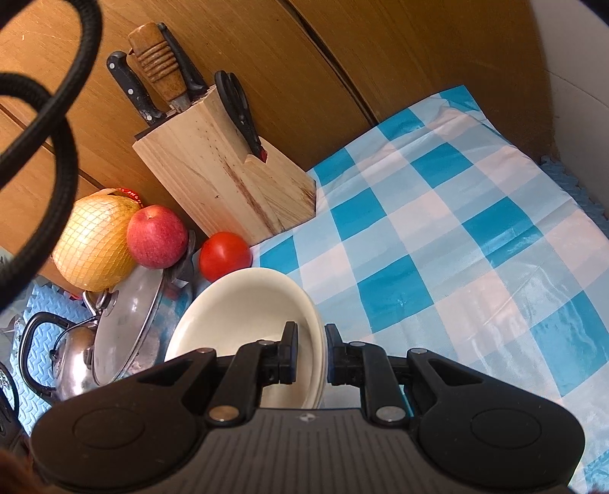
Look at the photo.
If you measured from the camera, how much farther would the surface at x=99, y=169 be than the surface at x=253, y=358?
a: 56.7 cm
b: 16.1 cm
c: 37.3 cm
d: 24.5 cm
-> d
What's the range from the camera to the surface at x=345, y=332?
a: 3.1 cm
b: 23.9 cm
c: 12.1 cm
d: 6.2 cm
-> b
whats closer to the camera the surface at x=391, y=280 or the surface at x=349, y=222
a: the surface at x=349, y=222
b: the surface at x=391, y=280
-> b
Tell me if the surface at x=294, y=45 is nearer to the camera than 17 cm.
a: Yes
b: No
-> b
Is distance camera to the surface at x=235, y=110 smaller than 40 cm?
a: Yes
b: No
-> a
